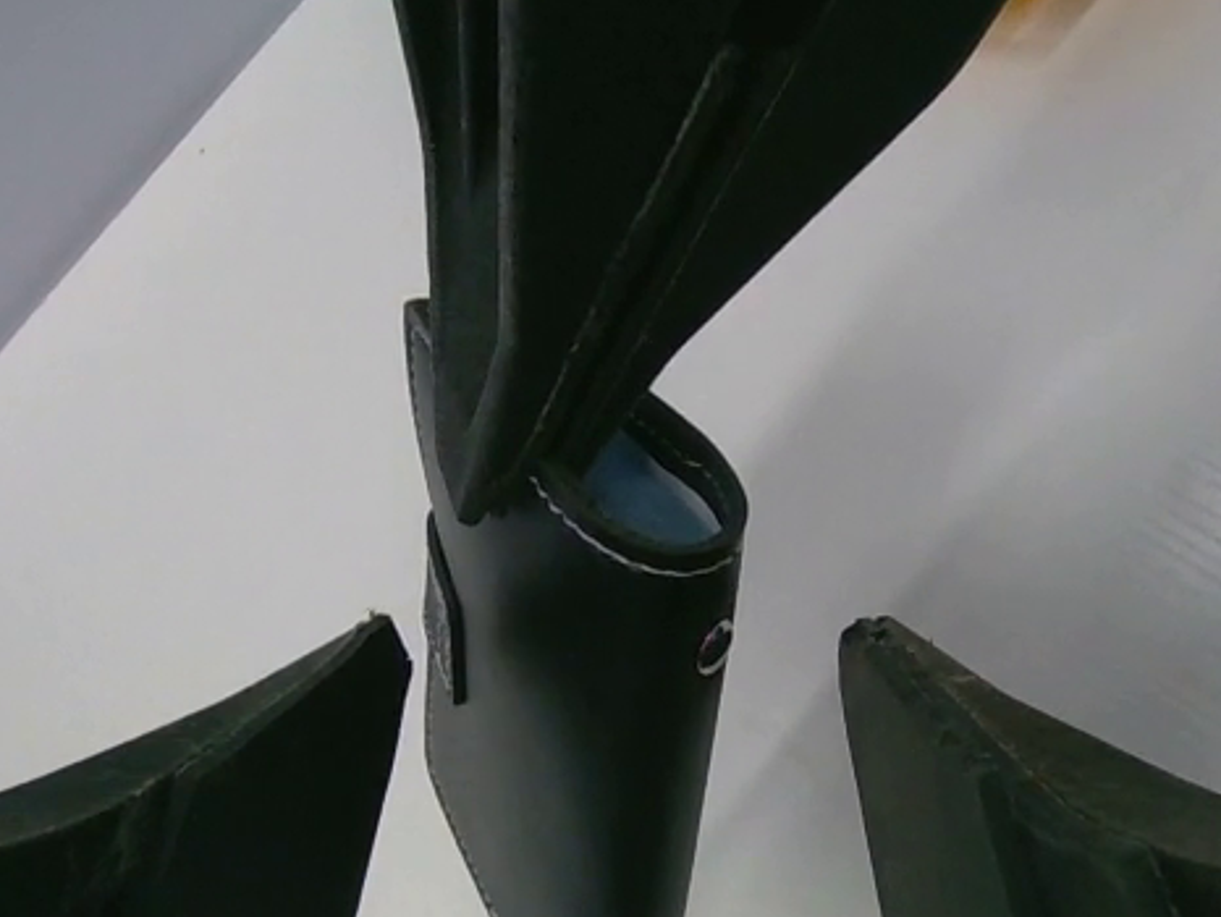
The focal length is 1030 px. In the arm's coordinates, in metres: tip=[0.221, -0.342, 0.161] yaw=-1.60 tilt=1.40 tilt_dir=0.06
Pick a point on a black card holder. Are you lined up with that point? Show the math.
Black card holder: at (577, 624)
Going straight down, the gripper lands at: (607, 642)
Error right in the image ~ 0.009 m, ignoring height (the point only appears left of the landing spot because of the viewpoint)
Error up in the image ~ -0.008 m
Image right, in the arm's axes = (cos(yaw), sin(yaw)) = (cos(-1.60), sin(-1.60)) = (-0.029, -1.000)
Image up, in the arm's axes = (-sin(yaw), cos(yaw)) = (1.000, -0.029)
Move = error right * image right + error up * image up = 0.009 * (-0.029, -1.000) + (-0.008) * (1.000, -0.029) = (-0.008, -0.009) m
New position = tip + move = (0.221, -0.342) + (-0.008, -0.009) = (0.213, -0.351) m
Distance to move = sqrt((-0.008)**2 + (-0.009)**2) = 0.012 m
Lined up (within 0.02 m)? 0.012 < 0.02, so yes
